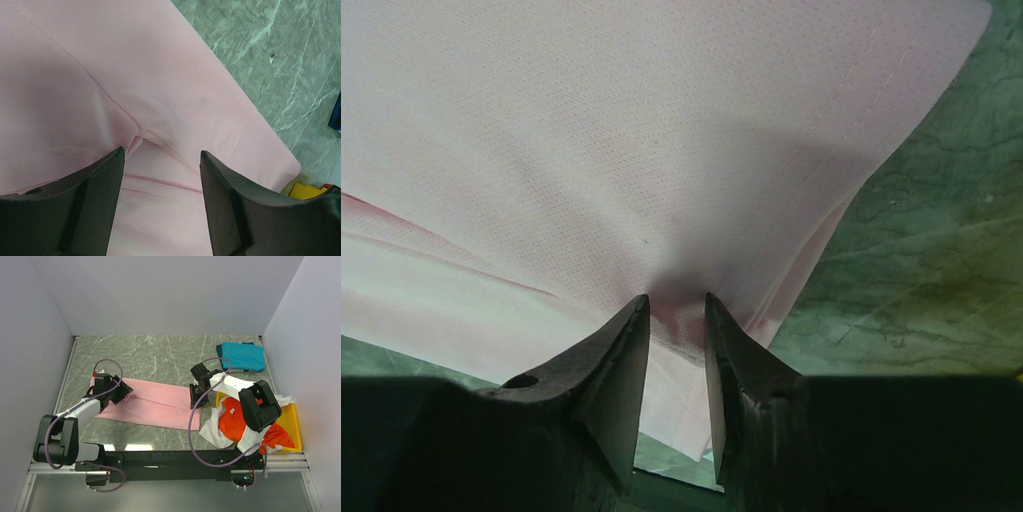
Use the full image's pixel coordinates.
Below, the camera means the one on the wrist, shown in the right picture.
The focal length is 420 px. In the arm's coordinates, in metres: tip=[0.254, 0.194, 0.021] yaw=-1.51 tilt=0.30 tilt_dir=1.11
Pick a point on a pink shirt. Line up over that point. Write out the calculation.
Pink shirt: at (638, 138)
Spot straight below the gripper: (679, 297)
Offset right in the image ≈ -0.012 m
Offset up in the image ≈ 0.059 m
Image right, in the arm's axes = (cos(yaw), sin(yaw)) = (cos(-1.51), sin(-1.51)) = (0.061, -0.998)
Image up, in the arm's axes = (-sin(yaw), cos(yaw)) = (0.998, 0.061)
Move = offset right * image right + offset up * image up = -0.012 * (0.061, -0.998) + 0.059 * (0.998, 0.061) = (0.058, 0.016) m
New position = tip + move = (0.254, 0.194) + (0.058, 0.016) = (0.312, 0.210) m
Distance to move = sqrt(0.058^2 + 0.016^2) = 0.060 m
Lined up before moving (within 0.02 m)? 0.060 >= 0.02, so no
